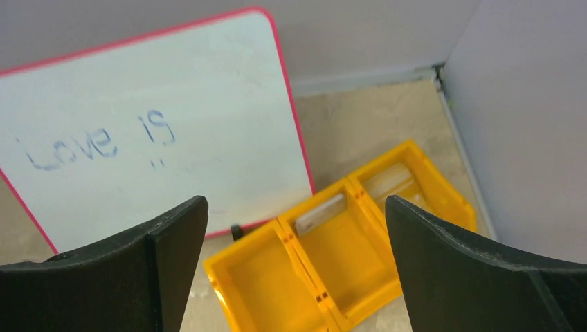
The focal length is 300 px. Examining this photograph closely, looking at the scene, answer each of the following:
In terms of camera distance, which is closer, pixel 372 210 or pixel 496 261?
pixel 496 261

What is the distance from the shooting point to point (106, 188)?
439mm

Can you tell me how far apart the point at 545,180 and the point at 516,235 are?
0.105m

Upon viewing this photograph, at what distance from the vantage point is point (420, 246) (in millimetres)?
108

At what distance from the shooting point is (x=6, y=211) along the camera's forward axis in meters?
0.547

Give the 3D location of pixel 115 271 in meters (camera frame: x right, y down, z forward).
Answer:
(-0.046, 0.025, 0.074)

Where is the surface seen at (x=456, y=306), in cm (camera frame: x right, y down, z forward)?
(4.4, 3.8, 8.3)

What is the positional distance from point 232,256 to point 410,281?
0.351 meters

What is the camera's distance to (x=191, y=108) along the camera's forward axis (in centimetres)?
40.5

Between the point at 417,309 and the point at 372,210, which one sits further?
the point at 372,210

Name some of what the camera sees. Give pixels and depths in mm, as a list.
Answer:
- orange tray (332,256): 482 mm

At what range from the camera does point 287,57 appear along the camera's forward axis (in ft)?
1.789

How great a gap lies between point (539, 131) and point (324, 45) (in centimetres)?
34.5

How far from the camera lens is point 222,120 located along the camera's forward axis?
0.414 metres

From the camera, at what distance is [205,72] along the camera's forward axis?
0.389 metres

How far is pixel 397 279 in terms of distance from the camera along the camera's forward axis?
0.425m

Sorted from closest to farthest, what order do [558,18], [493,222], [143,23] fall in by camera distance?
[558,18] < [143,23] < [493,222]

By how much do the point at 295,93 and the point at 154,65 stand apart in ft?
0.948
